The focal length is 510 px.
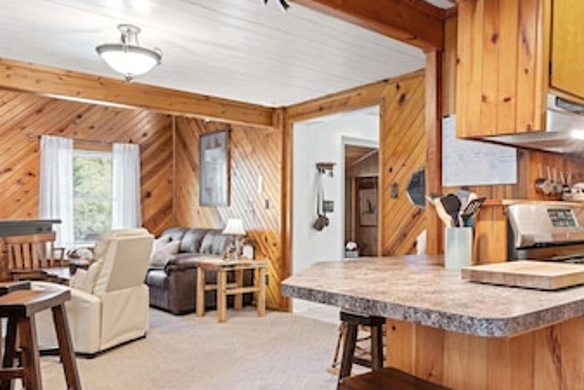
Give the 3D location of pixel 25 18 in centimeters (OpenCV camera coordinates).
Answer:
(-164, -112, 372)

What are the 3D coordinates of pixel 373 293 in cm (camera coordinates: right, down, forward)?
(22, 26, 131)

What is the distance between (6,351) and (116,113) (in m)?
5.73

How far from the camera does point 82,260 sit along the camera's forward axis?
653cm

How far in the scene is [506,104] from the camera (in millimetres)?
2001

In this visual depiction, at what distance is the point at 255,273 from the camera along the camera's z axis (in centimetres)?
620

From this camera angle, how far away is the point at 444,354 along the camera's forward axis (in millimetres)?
1621

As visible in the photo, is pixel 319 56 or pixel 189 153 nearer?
pixel 319 56

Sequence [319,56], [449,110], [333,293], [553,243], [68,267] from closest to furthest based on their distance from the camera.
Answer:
1. [333,293]
2. [553,243]
3. [449,110]
4. [319,56]
5. [68,267]

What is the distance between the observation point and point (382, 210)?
185 inches

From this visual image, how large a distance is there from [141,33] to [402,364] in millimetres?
3044

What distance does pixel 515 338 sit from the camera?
4.67 ft

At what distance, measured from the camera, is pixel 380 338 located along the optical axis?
96.5 inches

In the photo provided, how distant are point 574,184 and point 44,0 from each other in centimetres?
324

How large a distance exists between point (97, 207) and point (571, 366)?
760 cm

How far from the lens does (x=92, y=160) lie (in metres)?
8.09

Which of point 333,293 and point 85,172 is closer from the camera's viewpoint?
point 333,293

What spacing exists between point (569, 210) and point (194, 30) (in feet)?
8.94

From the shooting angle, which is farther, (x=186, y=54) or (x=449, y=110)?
(x=186, y=54)

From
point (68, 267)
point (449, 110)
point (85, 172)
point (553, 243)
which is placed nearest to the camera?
point (553, 243)

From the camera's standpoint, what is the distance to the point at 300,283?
59.5 inches

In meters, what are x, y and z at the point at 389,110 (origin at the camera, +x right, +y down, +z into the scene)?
(0.92, -0.79, 4.70)

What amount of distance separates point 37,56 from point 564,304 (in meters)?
4.58
